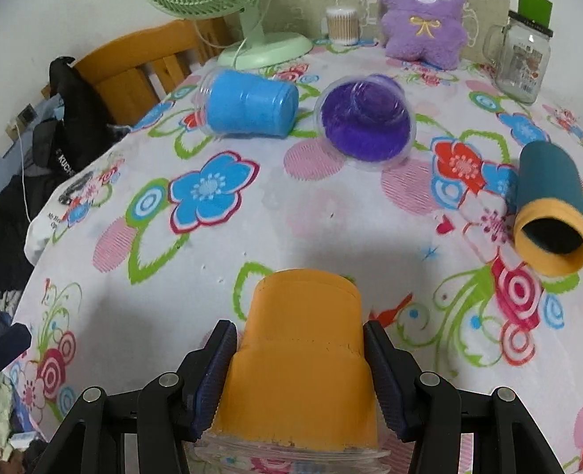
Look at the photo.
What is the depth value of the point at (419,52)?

31.2 cm.

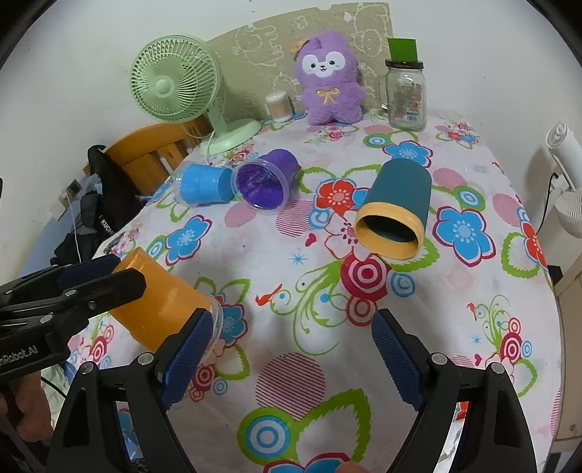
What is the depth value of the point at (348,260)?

22.0 cm.

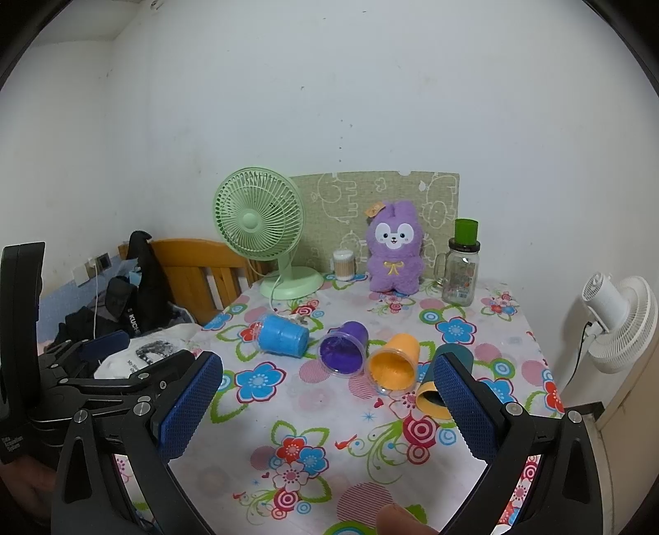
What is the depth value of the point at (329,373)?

38.3 cm.

